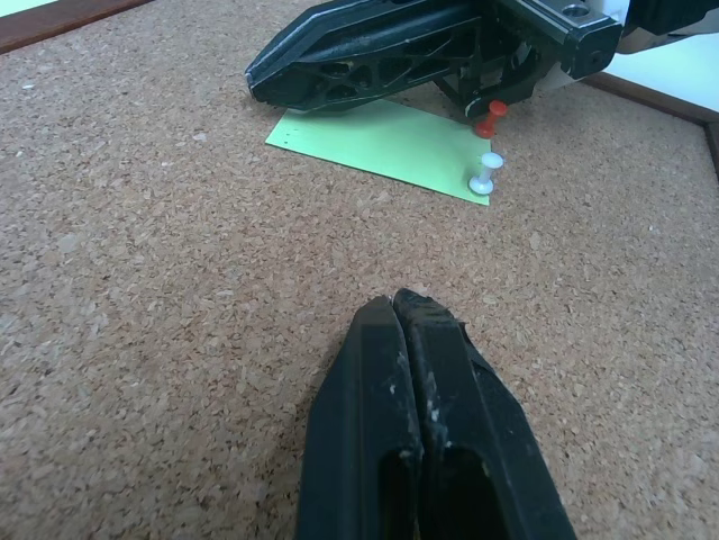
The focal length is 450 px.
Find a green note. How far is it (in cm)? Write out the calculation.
Position in the image: (383, 143)
Edge pixels: (287, 111), (494, 169)
Size in the image = √((494 - 287)² + (169 - 111)²) = 215 px
True size ≈ 7.5 cm
Depth = focal length · true size / size in the image = 450 · 7.5 / 215 = 15.7 cm
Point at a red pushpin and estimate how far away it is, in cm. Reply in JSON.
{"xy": [490, 117], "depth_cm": 16.9}
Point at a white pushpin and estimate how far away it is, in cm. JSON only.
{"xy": [484, 174], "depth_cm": 14.1}
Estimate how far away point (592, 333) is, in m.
0.12
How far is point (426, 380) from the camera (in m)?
0.07
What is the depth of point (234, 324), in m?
0.10
